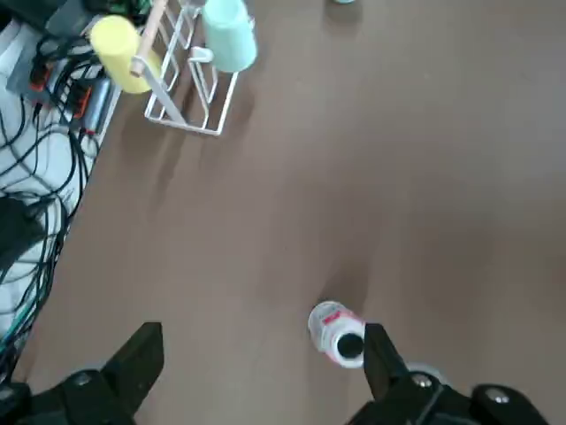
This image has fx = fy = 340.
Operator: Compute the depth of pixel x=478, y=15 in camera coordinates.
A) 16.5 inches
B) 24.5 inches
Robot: B
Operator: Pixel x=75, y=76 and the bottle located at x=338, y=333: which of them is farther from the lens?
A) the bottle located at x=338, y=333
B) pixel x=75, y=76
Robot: B
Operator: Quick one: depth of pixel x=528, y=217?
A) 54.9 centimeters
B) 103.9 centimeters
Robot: A
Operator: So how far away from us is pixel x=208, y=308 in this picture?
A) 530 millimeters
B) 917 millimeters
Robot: A
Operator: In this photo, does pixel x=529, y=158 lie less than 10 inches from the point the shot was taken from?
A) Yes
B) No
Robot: B
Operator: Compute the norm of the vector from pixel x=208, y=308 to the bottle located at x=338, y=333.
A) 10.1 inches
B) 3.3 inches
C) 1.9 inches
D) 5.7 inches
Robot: A
